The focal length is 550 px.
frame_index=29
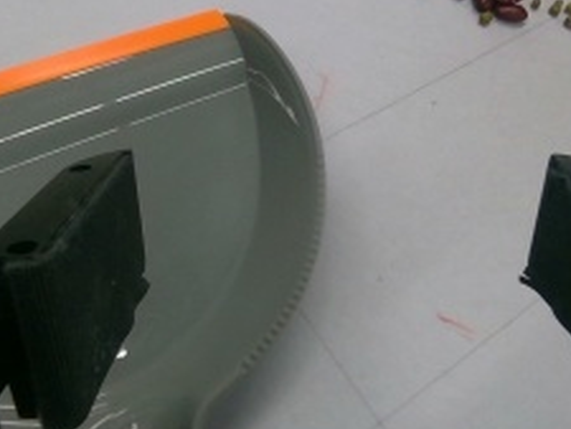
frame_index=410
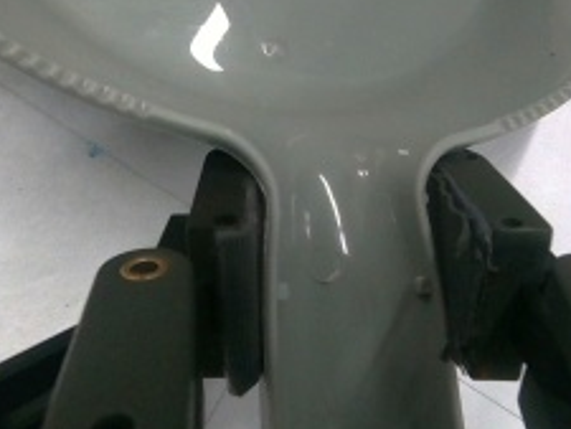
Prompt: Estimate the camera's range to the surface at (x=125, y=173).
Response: approximately 11.9cm

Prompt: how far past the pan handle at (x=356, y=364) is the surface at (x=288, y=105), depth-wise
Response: approximately 3.4cm

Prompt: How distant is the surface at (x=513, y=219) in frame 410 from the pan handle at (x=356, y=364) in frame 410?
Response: approximately 3.2cm

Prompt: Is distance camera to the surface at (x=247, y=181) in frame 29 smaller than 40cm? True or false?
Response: true

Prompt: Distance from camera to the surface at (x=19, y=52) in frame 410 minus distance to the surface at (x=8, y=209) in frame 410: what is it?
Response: approximately -2.6cm

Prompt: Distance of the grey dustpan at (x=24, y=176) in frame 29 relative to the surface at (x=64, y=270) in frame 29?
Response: approximately 13.0cm

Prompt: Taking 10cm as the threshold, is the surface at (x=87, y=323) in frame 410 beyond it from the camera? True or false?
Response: false

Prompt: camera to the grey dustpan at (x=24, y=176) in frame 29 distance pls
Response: approximately 19.1cm

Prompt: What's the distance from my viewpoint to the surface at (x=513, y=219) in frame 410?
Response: approximately 7.9cm

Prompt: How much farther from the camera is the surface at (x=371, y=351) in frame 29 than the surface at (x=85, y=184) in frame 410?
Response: 5.6cm

